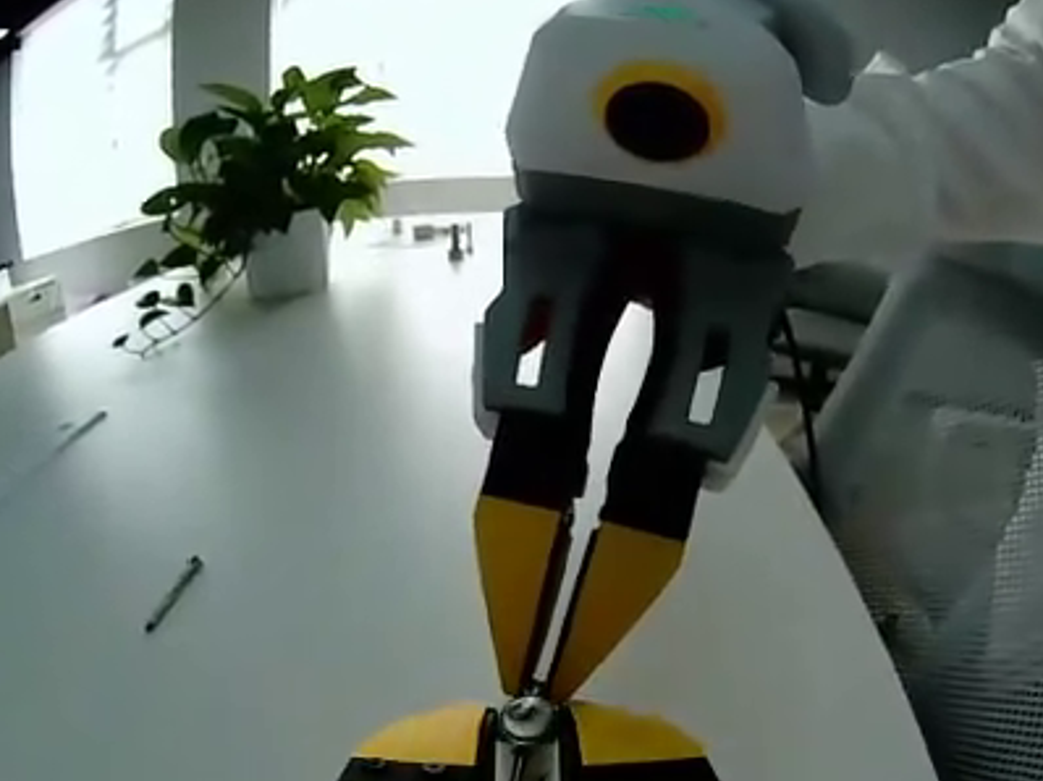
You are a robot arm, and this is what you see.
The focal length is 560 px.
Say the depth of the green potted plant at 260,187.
Around 63.3 centimetres
